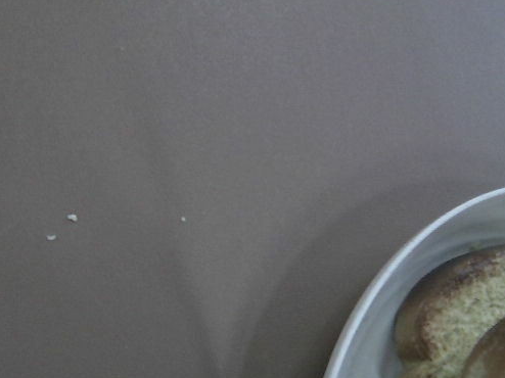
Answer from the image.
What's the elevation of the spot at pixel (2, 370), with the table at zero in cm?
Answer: 0.0 cm
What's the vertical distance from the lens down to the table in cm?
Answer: 16.6 cm
